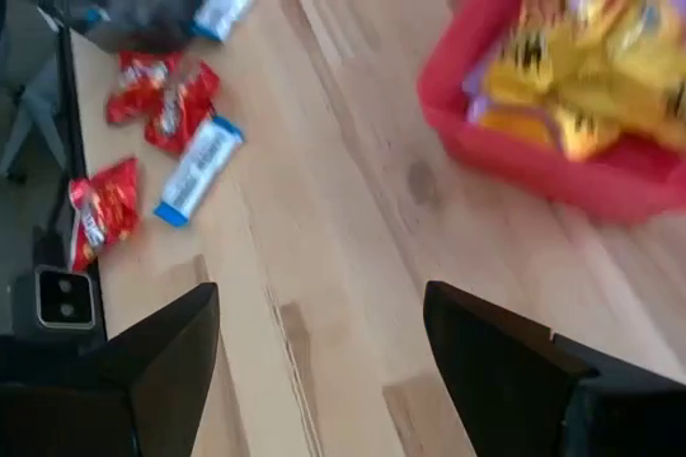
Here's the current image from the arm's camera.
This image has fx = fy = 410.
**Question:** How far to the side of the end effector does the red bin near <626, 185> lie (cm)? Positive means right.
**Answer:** 11.7

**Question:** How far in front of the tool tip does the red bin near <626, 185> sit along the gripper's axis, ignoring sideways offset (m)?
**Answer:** 0.054

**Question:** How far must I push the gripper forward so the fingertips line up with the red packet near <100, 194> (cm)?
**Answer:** 21.7

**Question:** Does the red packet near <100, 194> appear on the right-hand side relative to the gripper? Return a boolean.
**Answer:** False

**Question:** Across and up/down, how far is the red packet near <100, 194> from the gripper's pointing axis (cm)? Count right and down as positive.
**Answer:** -16.0, 3.4

